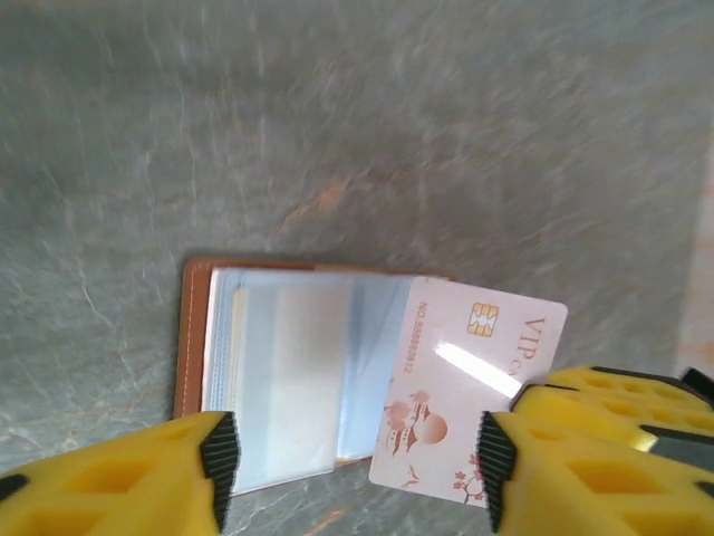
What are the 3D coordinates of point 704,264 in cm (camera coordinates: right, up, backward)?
(45.6, 0.6, -56.2)

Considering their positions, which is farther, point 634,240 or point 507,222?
point 634,240

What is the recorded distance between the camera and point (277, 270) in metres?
0.189

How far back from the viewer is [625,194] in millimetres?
407

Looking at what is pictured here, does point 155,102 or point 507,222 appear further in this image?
point 507,222

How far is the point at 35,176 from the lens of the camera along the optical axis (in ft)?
0.456

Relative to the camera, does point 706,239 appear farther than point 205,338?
Yes

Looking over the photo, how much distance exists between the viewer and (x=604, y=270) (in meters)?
0.398

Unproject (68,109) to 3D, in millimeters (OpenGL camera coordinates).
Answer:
(-93, 52, -142)

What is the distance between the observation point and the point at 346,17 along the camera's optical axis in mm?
201

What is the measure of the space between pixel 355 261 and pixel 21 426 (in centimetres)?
14.7

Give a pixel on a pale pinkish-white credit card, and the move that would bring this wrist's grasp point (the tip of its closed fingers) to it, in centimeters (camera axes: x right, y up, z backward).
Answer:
(469, 385), offset (4.1, -0.7, -6.4)

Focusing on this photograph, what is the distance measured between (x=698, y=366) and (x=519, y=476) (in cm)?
64.2

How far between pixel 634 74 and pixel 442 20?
25.4 centimetres

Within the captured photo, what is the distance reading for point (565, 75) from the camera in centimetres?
31.9

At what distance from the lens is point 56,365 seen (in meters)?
0.149

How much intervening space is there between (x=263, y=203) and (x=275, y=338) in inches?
2.28

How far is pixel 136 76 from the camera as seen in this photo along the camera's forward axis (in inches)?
6.00
